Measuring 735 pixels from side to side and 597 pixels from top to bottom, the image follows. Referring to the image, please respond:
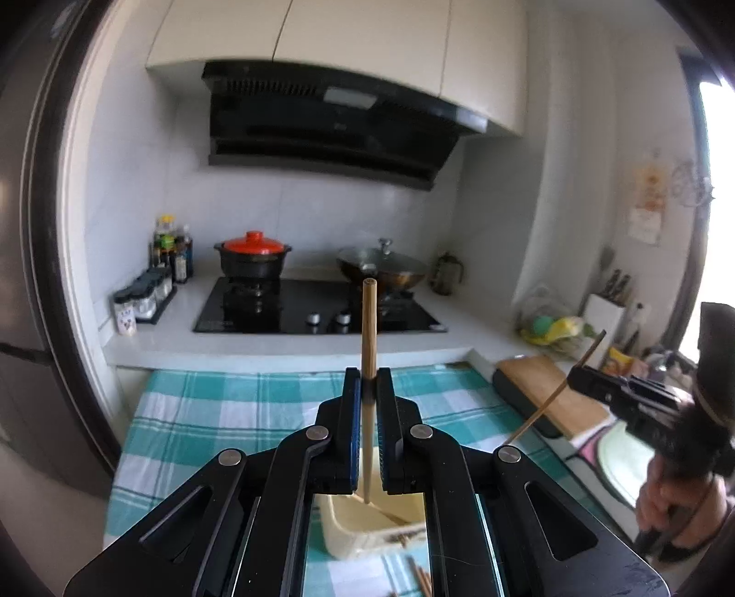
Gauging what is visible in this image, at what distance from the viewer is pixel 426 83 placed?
27.09 inches

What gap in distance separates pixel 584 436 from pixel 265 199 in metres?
1.269

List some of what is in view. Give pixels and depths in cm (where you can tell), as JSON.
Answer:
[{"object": "checked cloth", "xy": [206, 413], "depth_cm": 47.7}, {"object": "cream tray", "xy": [358, 519], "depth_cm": 31.5}, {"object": "stove", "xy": [316, 308]}]

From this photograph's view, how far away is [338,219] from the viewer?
114.0 centimetres

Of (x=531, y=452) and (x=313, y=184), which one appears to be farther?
(x=313, y=184)

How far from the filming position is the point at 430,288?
1.294 m

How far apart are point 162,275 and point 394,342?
0.732 metres

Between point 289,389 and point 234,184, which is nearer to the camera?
point 289,389

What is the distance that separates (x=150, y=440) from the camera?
369 millimetres

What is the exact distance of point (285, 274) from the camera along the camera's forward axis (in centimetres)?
115.1

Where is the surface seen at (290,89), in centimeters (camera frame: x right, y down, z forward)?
(-22.8, -66.1, 66.6)

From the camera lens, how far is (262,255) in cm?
74.4

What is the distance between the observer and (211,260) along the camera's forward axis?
3.409 feet

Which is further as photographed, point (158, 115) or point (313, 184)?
point (313, 184)

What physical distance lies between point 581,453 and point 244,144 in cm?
132.4

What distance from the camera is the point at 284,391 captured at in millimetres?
591

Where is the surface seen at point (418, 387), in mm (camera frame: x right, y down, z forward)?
(135, 209, 688)

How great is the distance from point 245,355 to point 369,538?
48.3cm
